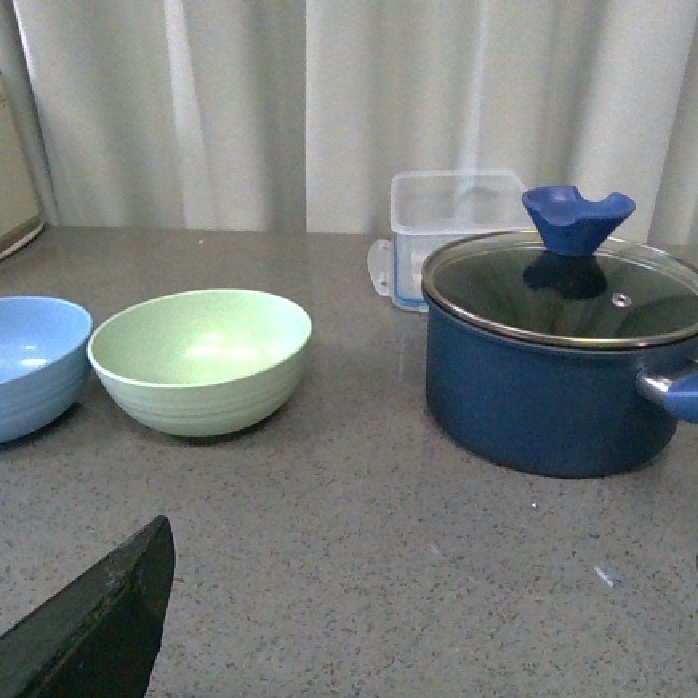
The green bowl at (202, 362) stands 5.7 centimeters high.
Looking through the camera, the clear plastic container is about 73.2 centimeters away.
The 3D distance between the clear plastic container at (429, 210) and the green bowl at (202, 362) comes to 38.9 centimeters.
